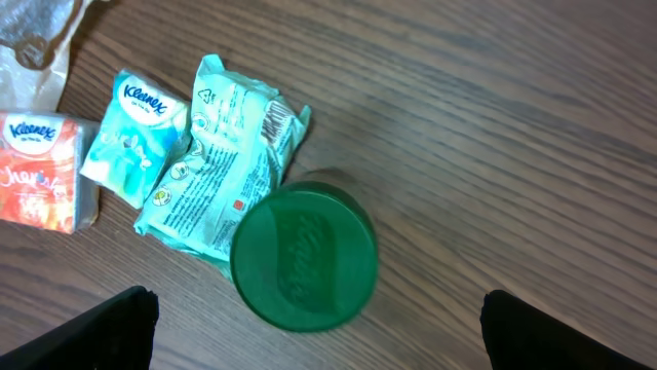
farthest of the teal tissue pack at pixel [142, 139] and the round green lid at pixel [304, 260]:
the teal tissue pack
the teal tissue pack at pixel [142, 139] grasp width:
5 cm
